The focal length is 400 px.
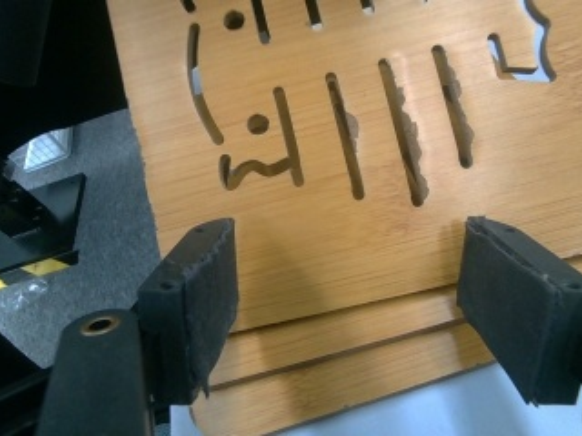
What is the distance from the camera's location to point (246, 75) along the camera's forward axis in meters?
0.116

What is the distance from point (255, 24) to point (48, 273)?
3.620 ft

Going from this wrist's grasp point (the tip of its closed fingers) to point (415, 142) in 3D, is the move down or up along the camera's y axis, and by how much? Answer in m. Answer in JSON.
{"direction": "up", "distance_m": 0.028}

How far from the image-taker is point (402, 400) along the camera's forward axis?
99mm

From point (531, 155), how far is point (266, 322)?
8.7cm

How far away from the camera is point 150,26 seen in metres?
0.120

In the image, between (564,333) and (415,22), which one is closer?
(564,333)

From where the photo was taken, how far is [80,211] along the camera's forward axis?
3.710 ft

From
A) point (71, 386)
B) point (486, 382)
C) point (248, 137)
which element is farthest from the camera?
point (248, 137)

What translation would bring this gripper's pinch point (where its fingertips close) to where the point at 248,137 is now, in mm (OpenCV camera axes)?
(-27, -30, 2)

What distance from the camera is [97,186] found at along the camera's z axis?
118.0 centimetres

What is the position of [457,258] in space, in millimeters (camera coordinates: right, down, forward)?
(41, 10, 94)

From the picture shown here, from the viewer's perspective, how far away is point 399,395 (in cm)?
10.0

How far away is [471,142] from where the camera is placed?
0.110 m

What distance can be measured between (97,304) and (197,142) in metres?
0.928

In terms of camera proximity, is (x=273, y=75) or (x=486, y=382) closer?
(x=486, y=382)

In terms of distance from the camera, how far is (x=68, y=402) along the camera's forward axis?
0.049 m

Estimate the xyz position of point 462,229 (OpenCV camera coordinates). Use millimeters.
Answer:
(44, 3, 99)

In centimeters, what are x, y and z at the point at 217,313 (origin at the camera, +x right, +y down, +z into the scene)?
(-1.4, 1.9, 7.8)

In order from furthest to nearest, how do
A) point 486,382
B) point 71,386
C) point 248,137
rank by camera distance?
point 248,137 > point 486,382 > point 71,386

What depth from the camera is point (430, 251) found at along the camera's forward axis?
0.336 feet

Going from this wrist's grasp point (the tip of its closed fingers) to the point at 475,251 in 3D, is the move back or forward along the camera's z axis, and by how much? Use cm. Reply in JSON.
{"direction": "back", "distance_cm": 2.9}

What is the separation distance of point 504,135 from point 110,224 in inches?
43.22

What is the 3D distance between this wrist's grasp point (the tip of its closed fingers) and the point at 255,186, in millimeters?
30

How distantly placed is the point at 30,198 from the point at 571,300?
1286 mm

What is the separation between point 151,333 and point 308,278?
5.2 centimetres

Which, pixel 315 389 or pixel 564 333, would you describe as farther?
pixel 315 389
